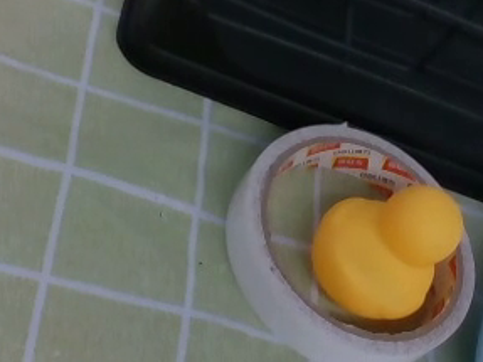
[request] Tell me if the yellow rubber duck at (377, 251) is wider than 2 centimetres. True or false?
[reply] true
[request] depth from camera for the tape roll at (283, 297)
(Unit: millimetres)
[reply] 338 millimetres
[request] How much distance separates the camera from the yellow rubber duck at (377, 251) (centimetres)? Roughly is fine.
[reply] 35 centimetres
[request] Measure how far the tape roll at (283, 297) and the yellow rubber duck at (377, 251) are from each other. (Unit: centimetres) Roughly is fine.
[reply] 4 centimetres
